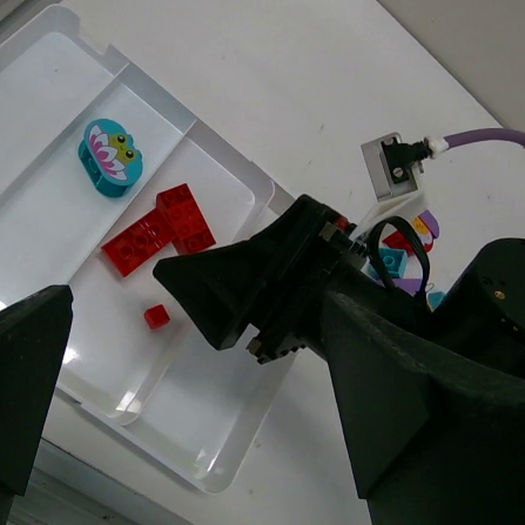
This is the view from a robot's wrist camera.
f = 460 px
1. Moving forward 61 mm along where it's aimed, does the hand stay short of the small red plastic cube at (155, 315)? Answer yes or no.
yes
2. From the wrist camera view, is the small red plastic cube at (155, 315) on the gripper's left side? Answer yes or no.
yes
